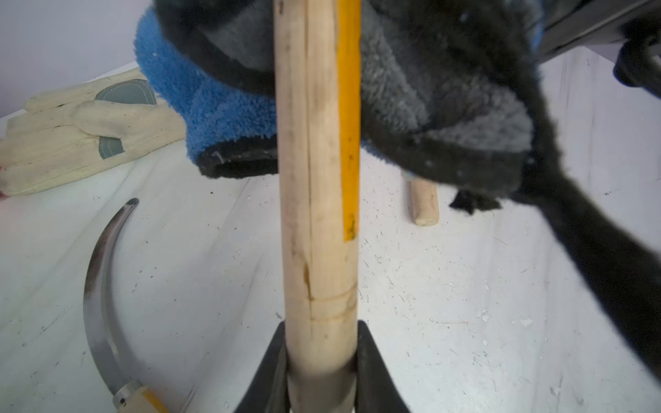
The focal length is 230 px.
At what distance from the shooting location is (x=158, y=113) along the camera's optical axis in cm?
27.0

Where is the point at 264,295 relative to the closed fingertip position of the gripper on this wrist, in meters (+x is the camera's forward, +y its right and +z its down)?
(0.115, -0.056, 0.028)

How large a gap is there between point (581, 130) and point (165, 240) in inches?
19.72

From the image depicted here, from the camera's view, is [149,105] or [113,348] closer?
[113,348]

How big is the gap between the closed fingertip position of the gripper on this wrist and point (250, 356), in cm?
13.4

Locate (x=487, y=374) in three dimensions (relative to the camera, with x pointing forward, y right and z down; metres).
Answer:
(0.190, 0.133, 0.131)

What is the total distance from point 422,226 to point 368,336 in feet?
0.61

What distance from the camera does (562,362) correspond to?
0.19 meters

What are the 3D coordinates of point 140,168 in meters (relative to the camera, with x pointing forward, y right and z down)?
(0.261, -0.208, -0.036)

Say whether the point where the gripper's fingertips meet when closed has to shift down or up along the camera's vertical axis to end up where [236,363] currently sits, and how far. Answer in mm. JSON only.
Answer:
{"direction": "down", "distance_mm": 72}

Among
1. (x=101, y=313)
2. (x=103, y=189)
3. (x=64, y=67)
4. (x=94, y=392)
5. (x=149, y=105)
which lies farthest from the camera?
(x=64, y=67)

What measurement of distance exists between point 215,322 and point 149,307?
0.201ft

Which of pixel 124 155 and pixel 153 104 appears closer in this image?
pixel 124 155

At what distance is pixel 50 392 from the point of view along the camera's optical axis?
0.18 metres

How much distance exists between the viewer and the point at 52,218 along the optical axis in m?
0.24

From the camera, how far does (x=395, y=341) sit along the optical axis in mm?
198

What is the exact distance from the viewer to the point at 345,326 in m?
0.06

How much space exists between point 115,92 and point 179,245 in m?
0.21

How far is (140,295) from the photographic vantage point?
210 mm

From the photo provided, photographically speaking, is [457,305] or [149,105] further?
[149,105]

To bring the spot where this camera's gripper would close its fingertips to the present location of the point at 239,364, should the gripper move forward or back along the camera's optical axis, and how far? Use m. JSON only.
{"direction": "forward", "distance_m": 0.094}

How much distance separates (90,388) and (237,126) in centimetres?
24.8

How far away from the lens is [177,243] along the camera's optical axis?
0.751 feet

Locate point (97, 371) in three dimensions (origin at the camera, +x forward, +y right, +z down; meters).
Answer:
(0.187, -0.184, 0.127)

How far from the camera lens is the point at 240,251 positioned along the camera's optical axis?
0.742 feet

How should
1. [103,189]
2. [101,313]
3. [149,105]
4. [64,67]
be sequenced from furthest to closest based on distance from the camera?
1. [64,67]
2. [149,105]
3. [103,189]
4. [101,313]

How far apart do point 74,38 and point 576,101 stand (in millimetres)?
668
